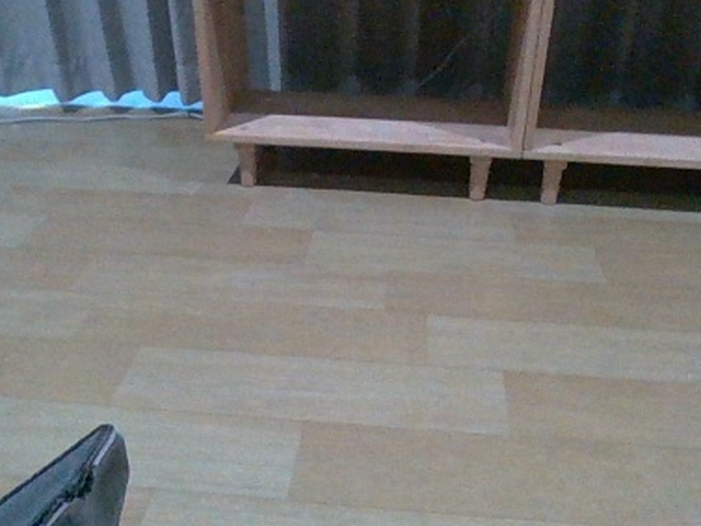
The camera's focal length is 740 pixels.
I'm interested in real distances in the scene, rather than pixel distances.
The segment joining the spot at x=142, y=0 and the spot at x=508, y=329 has a length of 122.0cm.
The segment joining the spot at x=32, y=318 and the spot at x=279, y=249 has a length of 40.3cm.
The segment joining the spot at x=620, y=432 and the spot at x=679, y=361 has a length of 18.7cm.
